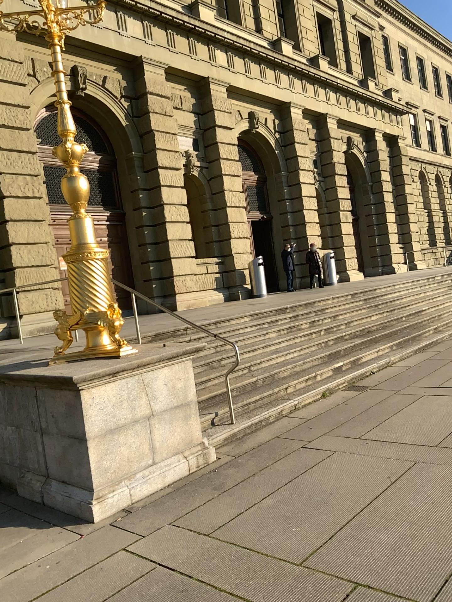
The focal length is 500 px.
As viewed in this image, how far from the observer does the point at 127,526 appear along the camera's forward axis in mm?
3666

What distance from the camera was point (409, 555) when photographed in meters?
2.77

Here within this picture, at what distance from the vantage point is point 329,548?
116 inches

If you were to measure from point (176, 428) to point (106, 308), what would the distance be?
128 cm

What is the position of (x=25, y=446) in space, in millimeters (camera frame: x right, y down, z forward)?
(-1784, 1368, 4500)

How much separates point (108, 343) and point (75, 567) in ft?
6.37

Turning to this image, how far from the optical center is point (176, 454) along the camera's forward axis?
4559mm

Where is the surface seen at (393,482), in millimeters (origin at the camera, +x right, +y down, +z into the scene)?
(1250, 1396, 3730)

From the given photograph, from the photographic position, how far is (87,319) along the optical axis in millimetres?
4641

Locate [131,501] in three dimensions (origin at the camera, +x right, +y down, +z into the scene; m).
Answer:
(-0.76, 1.69, 4.11)

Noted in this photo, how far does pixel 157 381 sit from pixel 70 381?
780mm

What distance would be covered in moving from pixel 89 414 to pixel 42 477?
1003mm

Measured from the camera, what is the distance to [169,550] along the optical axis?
3.20 m

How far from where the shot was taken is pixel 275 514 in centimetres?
347

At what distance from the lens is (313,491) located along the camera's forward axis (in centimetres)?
376

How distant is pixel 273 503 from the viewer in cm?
366
